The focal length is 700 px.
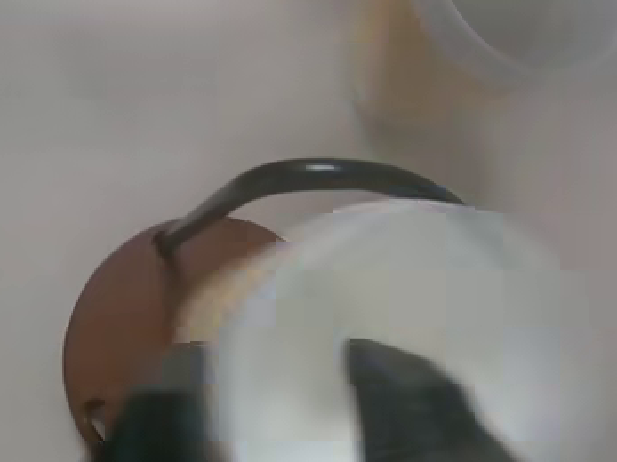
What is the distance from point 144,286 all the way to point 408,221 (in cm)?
13.5

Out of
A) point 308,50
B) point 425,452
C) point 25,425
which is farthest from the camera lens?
point 308,50

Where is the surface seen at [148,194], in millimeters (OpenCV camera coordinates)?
(-59, -13, 255)

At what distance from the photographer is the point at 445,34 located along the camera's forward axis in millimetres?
218

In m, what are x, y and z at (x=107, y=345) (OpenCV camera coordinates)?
(-0.070, 0.040, 0.236)

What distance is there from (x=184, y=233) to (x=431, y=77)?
9.6 cm

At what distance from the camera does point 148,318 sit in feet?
0.791

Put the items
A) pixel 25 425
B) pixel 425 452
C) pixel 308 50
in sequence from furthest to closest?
pixel 308 50, pixel 25 425, pixel 425 452

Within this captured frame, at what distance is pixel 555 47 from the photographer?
229 millimetres

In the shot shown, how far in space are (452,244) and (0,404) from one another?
167 mm

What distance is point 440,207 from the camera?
137 millimetres

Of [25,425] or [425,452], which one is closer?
[425,452]

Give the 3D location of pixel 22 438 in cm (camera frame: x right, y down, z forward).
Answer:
(-9.8, 7.1, 22.5)

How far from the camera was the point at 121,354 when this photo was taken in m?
0.236

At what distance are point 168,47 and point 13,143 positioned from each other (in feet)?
0.227

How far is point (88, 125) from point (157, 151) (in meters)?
0.027

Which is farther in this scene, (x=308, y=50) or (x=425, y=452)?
(x=308, y=50)

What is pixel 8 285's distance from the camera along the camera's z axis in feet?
0.761

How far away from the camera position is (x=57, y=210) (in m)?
0.242

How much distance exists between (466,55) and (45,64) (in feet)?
0.477

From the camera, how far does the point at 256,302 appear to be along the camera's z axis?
0.120 metres

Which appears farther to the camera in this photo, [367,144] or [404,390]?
[367,144]

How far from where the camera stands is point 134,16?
0.874 feet
